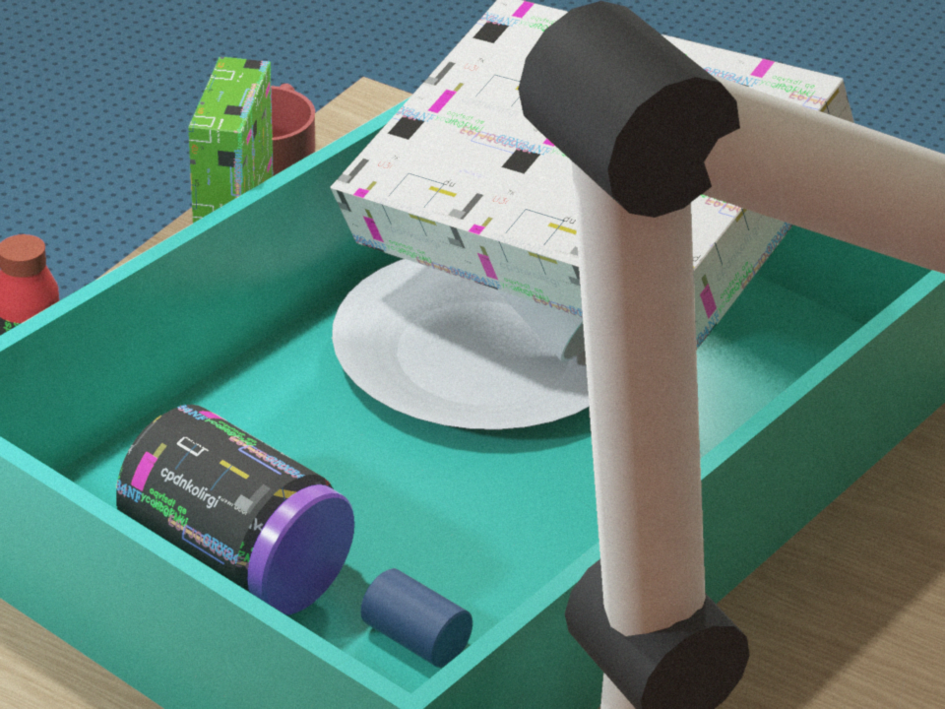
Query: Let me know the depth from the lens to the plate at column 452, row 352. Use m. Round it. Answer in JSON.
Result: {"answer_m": 1.7}
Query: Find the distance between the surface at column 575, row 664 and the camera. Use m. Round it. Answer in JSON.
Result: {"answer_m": 1.4}
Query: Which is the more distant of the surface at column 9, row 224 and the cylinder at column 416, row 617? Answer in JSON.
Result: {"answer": "surface at column 9, row 224"}
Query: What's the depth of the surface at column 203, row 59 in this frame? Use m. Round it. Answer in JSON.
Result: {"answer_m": 3.4}
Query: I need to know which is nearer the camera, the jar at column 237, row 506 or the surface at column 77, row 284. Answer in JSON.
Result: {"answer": "jar at column 237, row 506"}
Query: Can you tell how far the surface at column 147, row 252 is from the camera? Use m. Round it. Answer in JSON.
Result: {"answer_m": 1.6}
